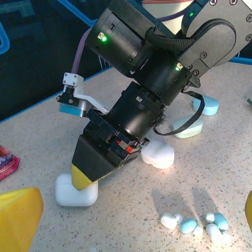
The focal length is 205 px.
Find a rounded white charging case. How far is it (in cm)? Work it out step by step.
Pixel: (77, 191)
Opposite edges: (55, 190), (97, 190)
Size in the image = 97 - 55 = 42 px
Real size ≈ 5.7 cm
Distance = focal length × real size / size in the image = 205 × 5.7 / 42 = 27.8 cm
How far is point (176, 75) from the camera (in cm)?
22.8
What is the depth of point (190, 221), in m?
0.24
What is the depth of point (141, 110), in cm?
23.5
